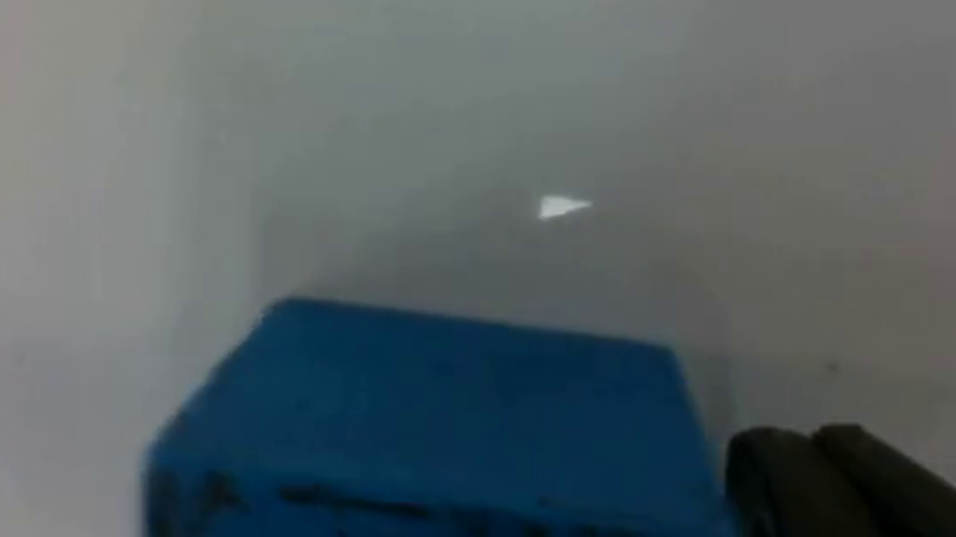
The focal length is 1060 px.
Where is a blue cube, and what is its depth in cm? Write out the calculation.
Pixel: (443, 459)
Edges: (149, 452), (710, 452)
Size in the image = 710 − 149 = 561 px
True size ≈ 5.3 cm
Distance = focal length × true size / size in the image = 1060 × 5.3 / 561 = 10.0 cm
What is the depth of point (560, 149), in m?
0.13
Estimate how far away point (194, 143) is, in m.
0.14
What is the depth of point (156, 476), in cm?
9.5
